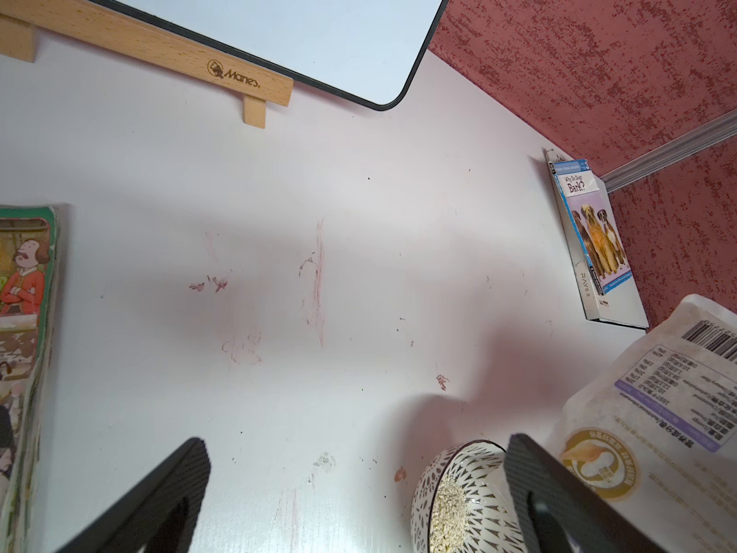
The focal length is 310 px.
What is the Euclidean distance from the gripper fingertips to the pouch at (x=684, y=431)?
Approximately 21.1 centimetres

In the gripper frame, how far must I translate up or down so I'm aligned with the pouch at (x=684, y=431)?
Down: 6.9 centimetres

